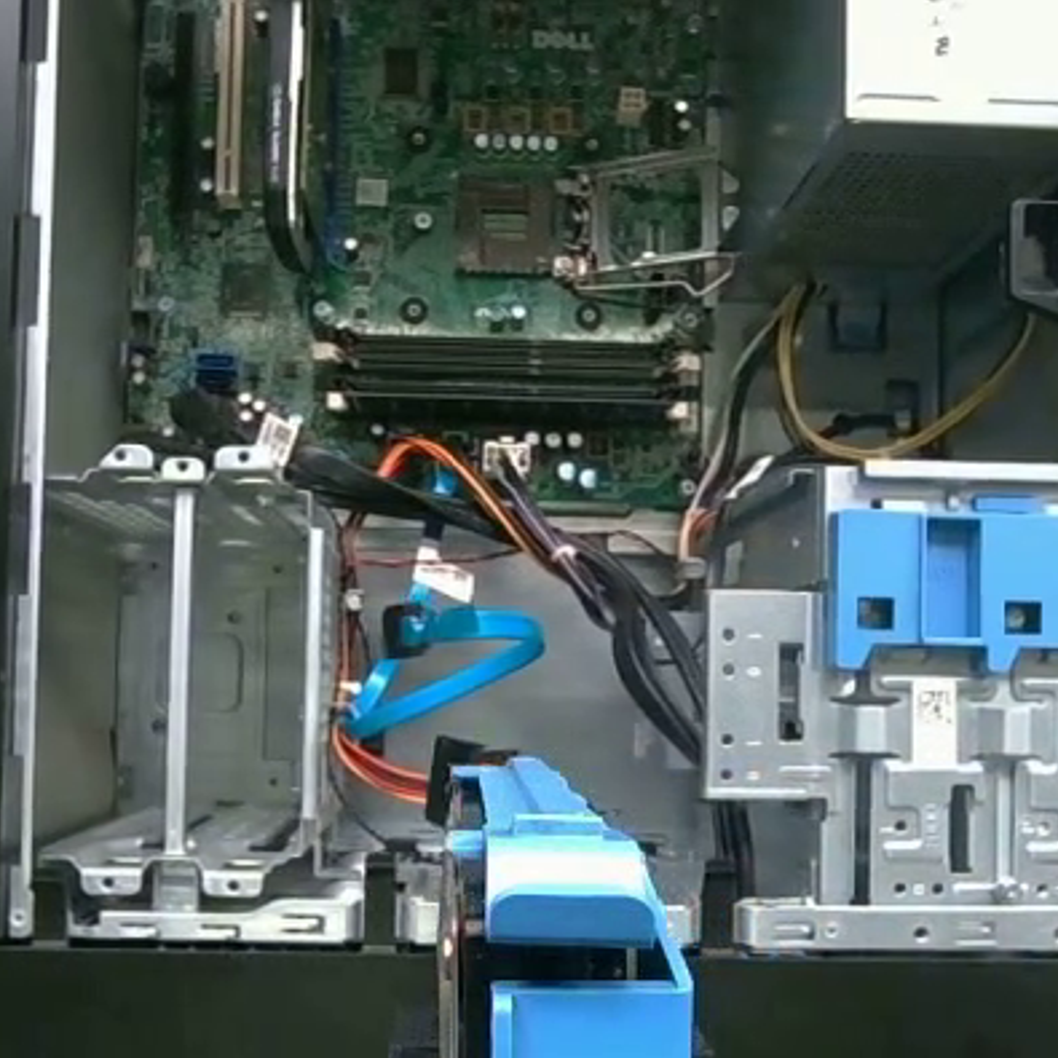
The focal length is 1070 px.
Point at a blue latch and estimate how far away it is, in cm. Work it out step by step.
Pixel: (590, 1053)
Opposite edges: (491, 1012), (691, 993)
Size in the image = sqrt((691 - 491)^2 + (1012 - 993)^2) = 201 px
True size ≈ 2.1 cm
Depth = focal length * true size / size in the image = 1070 * 2.1 / 201 = 11.2 cm
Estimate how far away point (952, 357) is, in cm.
45.9
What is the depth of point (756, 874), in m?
0.330
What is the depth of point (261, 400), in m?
0.449
